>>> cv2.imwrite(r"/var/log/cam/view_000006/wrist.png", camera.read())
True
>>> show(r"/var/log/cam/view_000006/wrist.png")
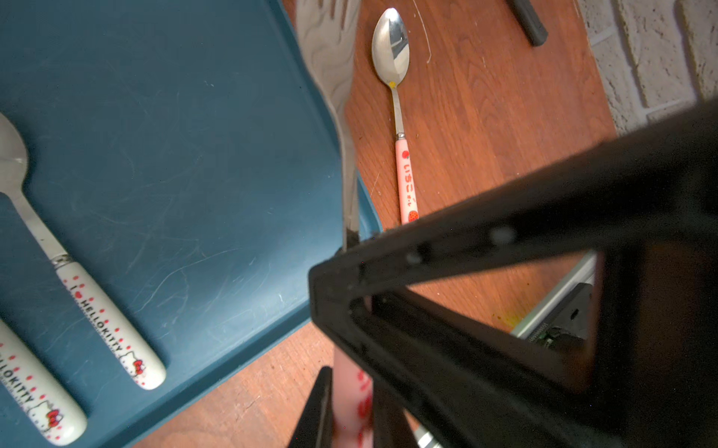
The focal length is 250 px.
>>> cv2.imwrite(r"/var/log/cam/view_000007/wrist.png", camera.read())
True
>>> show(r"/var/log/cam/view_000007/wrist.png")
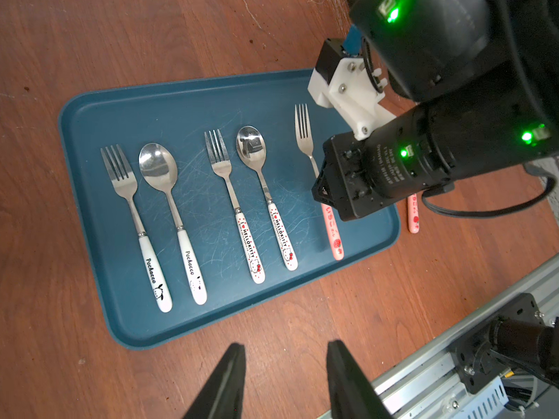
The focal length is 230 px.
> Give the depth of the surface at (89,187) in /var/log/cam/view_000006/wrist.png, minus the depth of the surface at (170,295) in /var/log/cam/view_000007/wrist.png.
-10.7 centimeters
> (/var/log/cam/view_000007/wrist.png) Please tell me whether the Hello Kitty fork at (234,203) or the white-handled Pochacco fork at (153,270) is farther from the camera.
the Hello Kitty fork
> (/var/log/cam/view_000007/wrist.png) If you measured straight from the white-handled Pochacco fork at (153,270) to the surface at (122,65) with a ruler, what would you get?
approx. 23.5 centimeters
